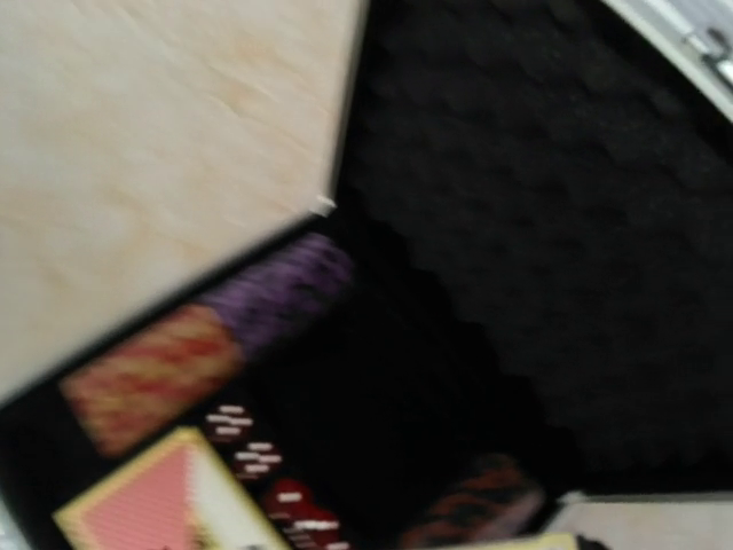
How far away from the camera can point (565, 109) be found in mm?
154

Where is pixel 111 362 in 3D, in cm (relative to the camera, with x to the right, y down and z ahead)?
(-10.3, 3.6, 23.0)

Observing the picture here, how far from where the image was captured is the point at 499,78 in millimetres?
168

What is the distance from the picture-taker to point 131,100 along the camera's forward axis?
345mm

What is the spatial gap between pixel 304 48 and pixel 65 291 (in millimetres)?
244

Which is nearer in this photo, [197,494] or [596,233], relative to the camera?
[596,233]

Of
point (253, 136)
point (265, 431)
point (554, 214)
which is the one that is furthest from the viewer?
point (253, 136)

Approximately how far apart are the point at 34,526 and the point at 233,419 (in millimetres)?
94

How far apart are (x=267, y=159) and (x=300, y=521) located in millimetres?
213

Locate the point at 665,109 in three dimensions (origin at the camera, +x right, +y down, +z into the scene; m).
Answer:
(0.073, -0.040, 0.127)

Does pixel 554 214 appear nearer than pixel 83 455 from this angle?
Yes

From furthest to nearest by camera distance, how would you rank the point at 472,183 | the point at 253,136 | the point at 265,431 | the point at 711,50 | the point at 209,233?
the point at 253,136
the point at 209,233
the point at 265,431
the point at 472,183
the point at 711,50

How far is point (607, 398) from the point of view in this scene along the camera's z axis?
22.0 cm

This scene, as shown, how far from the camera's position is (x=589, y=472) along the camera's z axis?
10.17 inches

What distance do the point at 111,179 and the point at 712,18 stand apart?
30.1 cm

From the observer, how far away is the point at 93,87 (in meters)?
0.341

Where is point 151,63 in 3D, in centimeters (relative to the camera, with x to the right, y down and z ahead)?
(-13.9, -14.1, 36.4)

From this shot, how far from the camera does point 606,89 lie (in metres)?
0.139

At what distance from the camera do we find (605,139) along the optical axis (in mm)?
149

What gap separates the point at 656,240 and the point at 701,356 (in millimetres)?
42

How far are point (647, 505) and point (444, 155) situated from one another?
0.258 m

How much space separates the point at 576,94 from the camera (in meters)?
0.148

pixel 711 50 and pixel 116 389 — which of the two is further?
pixel 116 389
